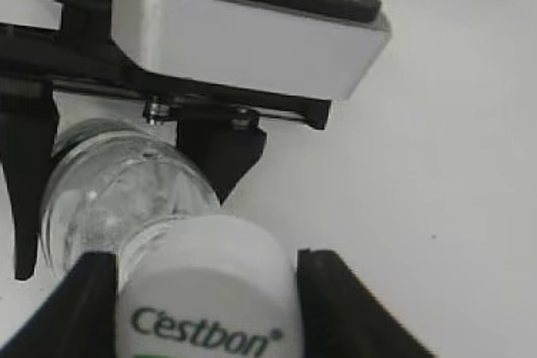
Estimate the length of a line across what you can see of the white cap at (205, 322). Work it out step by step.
Real size ≈ 2.9 cm
Edge pixels: (117, 322), (300, 322)
Size in pixels = 300 - 117 = 183 px
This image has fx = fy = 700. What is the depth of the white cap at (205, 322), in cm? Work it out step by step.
Distance = focal length × real size / size in pixels = 700 × 2.9 / 183 = 11.1 cm
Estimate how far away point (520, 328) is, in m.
0.406
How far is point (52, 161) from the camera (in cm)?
24.6
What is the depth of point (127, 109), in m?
0.325
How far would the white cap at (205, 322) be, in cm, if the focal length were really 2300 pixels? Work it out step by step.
Distance = focal length × real size / size in pixels = 2300 × 2.9 / 183 = 36.4 cm
